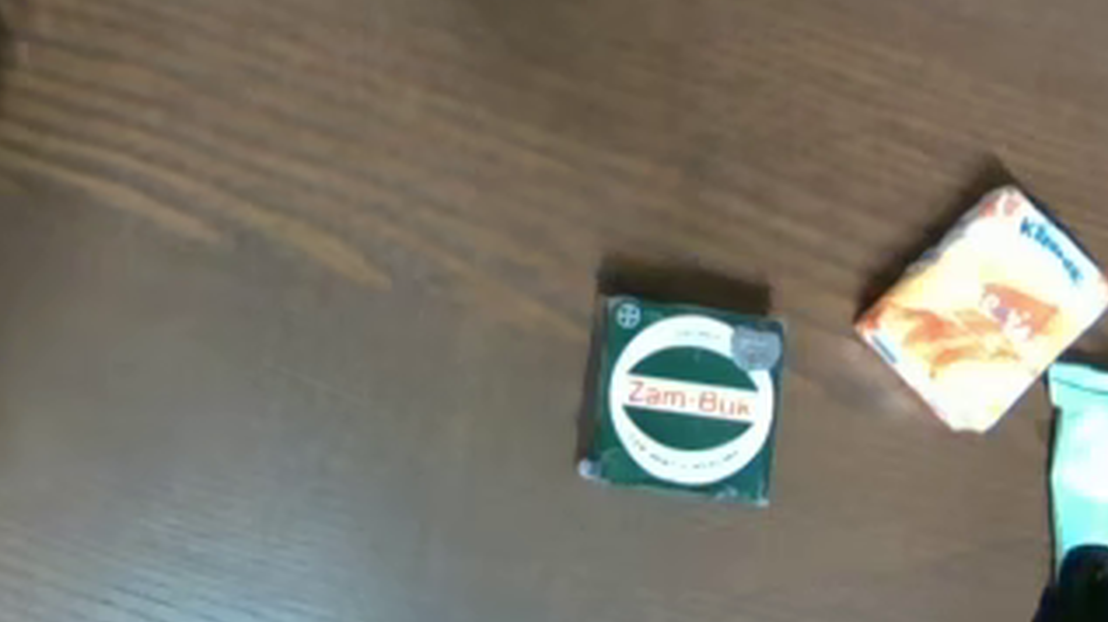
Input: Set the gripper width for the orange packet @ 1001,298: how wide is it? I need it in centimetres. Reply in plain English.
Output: To grasp the orange packet @ 1001,298, the gripper must open about 7.5 centimetres.
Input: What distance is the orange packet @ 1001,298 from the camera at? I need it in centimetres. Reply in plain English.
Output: The estimated depth of the orange packet @ 1001,298 from the camera is 38.9 centimetres.
